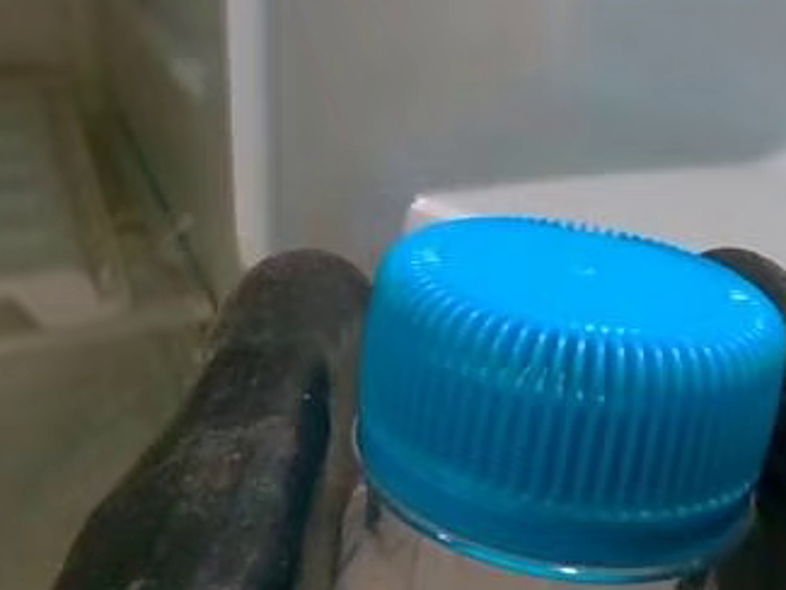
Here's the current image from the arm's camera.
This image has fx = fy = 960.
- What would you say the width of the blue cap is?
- roughly 2.9 cm
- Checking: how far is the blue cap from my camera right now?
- It's roughly 6.0 cm from the lens.
